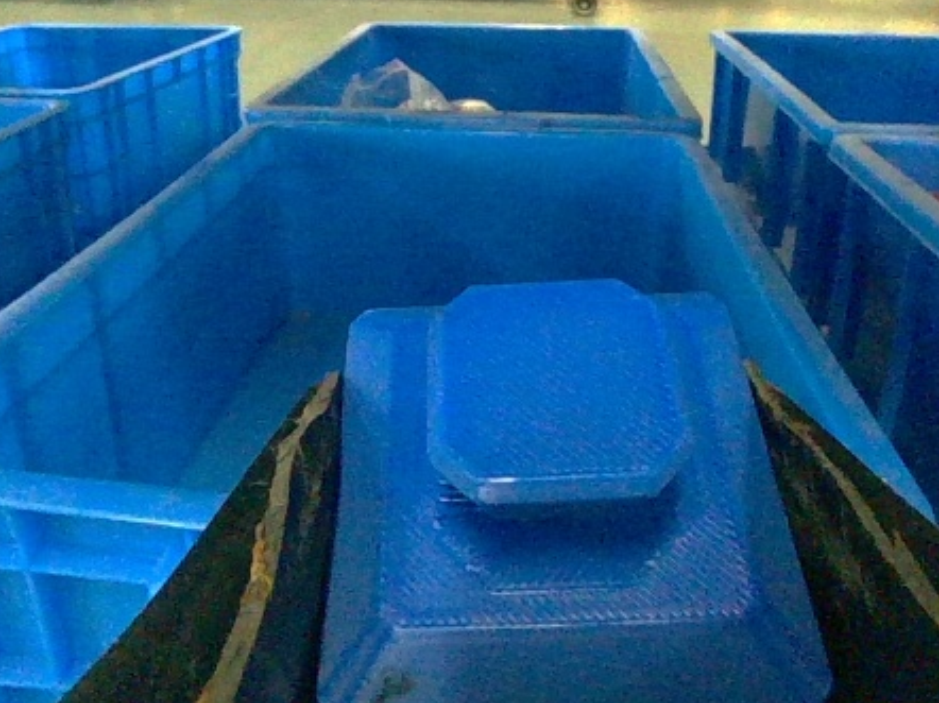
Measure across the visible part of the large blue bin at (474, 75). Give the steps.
Physical span: about 34.7 cm
Endpoints: (310, 69), (678, 83)
Apparent span = sqrt((678 - 310)^2 + (83 - 69)^2) = 368 px
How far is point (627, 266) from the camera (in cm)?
64.9
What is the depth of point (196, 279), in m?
0.503
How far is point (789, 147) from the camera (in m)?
0.733
